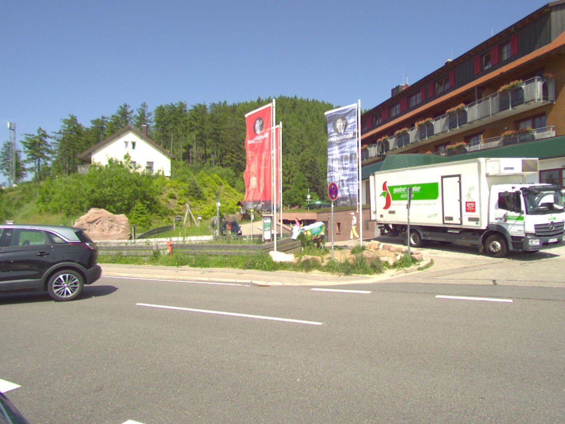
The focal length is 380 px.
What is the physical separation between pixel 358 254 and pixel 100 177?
28.8 m

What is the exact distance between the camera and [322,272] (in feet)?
40.5

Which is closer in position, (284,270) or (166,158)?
(284,270)

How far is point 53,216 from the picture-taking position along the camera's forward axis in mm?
37488

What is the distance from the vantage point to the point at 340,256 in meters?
14.7

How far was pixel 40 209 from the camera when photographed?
4047 cm

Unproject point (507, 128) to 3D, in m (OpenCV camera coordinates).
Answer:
(16.10, -5.84, 26.61)

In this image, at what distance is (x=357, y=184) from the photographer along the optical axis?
48.8 feet

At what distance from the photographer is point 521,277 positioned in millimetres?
9922

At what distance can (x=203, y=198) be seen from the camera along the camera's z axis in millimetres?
49279

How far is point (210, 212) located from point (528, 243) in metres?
36.7

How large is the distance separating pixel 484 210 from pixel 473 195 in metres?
0.67

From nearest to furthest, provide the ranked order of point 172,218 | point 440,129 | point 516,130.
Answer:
point 516,130
point 440,129
point 172,218

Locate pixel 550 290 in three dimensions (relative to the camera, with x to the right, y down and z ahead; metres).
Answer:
(5.98, 1.70, 8.25)

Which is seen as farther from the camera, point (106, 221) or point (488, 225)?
point (106, 221)

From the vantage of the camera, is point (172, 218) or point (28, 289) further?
point (172, 218)

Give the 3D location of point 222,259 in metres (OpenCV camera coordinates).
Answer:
(-2.26, 1.74, 14.59)

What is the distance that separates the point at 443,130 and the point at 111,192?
2801 centimetres

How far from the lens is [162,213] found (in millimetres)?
39609

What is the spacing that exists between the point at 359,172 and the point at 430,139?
2205cm

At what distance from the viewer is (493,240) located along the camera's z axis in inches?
542

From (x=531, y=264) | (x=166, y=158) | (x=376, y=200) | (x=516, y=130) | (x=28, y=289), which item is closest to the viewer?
(x=28, y=289)

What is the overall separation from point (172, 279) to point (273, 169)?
5.28 metres
